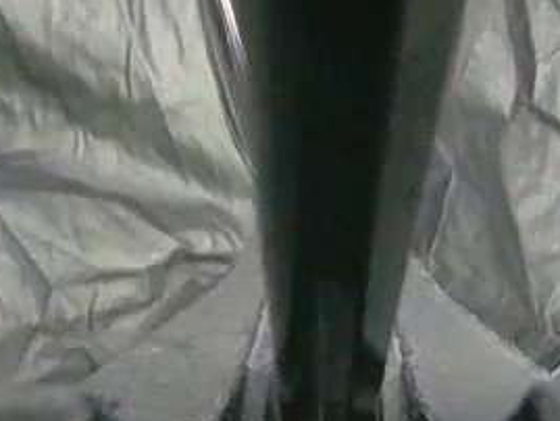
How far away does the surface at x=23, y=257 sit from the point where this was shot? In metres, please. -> 0.278 m.
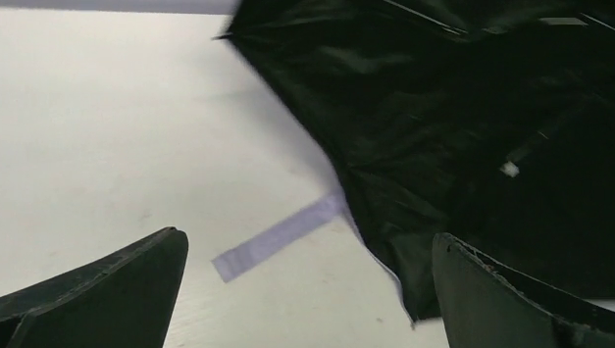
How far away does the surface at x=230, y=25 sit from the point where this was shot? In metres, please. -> 0.439 m.
